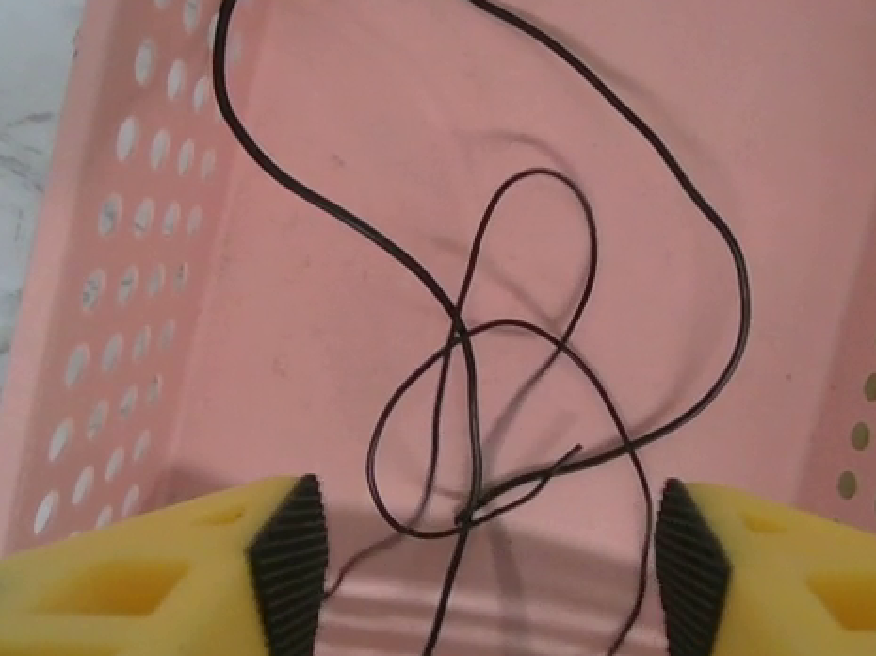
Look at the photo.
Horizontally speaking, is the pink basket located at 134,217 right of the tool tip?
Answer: No
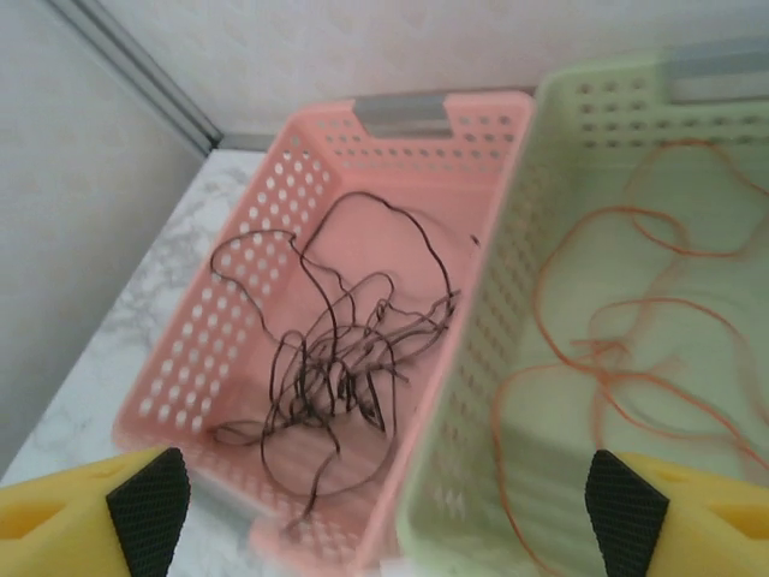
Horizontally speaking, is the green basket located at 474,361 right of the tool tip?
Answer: Yes
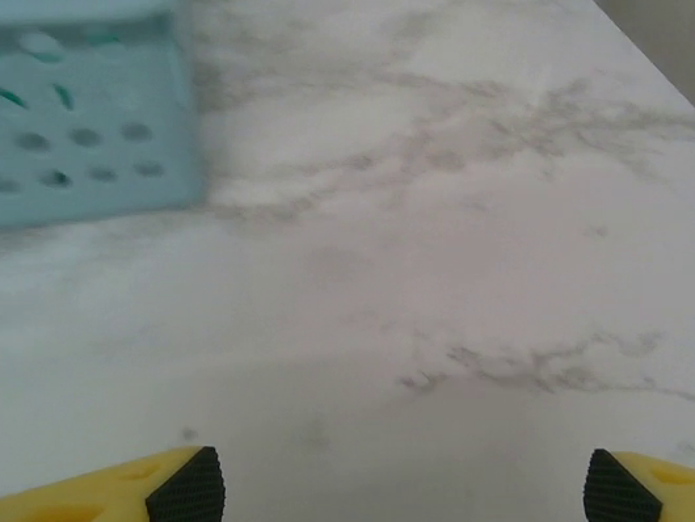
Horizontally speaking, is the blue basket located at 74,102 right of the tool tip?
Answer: No
